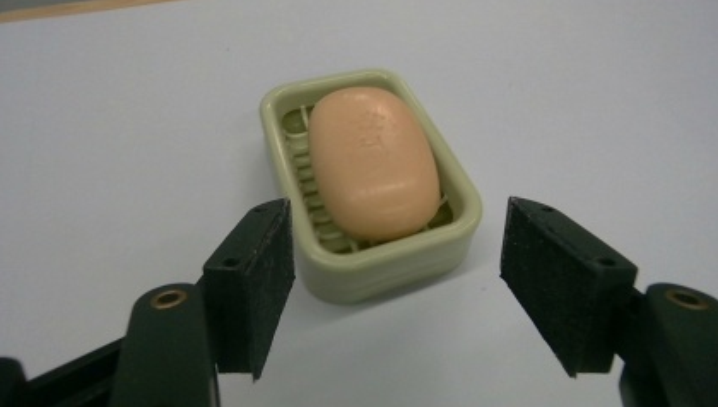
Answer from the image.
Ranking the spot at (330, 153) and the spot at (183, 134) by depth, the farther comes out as the spot at (183, 134).
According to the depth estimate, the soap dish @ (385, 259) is 0.15 meters from the camera.
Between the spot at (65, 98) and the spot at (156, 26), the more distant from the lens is the spot at (156, 26).
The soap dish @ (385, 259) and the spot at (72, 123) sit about 0.22 meters from each other.
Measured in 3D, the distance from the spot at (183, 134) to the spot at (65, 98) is 0.09 meters.
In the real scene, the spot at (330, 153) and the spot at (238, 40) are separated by 0.18 meters, point to point.
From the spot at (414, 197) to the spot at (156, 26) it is 0.27 meters.
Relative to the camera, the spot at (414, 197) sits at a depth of 0.16 meters.
